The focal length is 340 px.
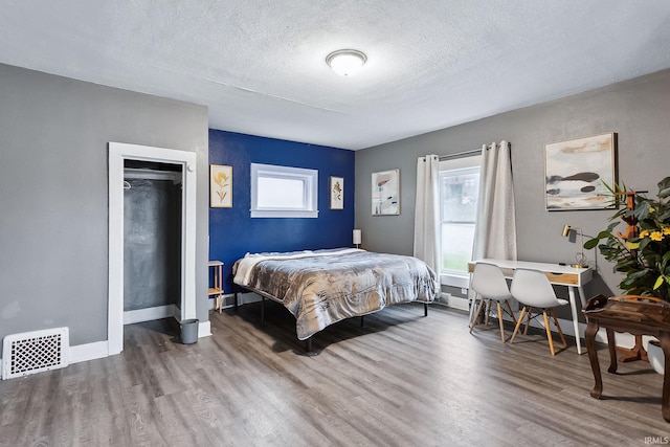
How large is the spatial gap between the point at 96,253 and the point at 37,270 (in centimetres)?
43

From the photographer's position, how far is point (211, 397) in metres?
2.38

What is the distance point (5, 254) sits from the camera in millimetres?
2725

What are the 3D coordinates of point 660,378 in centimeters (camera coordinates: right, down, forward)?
(251, 120, 262)

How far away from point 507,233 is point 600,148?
1.27 metres

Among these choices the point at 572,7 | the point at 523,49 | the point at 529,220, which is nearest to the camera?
the point at 572,7

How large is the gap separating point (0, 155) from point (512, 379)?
14.5 ft

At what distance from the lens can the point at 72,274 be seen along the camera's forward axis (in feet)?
9.81

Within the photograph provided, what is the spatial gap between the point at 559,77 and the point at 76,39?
3930mm

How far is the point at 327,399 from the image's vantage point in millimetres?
2355

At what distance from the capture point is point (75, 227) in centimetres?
301

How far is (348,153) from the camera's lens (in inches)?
249

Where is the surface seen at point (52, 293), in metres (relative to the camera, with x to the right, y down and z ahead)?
(-2.42, 0.60, 2.91)

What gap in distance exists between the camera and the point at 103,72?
2.91m

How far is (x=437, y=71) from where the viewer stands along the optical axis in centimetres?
296

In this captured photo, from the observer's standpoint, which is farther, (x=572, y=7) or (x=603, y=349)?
(x=603, y=349)

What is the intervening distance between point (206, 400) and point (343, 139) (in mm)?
4234

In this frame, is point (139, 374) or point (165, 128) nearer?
point (139, 374)

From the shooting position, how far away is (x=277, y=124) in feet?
15.0

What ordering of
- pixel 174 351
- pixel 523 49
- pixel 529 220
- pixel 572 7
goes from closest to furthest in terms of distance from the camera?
pixel 572 7
pixel 523 49
pixel 174 351
pixel 529 220

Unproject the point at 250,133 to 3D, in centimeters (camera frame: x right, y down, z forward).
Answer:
(-126, -135, 507)

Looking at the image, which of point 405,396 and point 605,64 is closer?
point 405,396

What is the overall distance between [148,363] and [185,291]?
0.81 meters
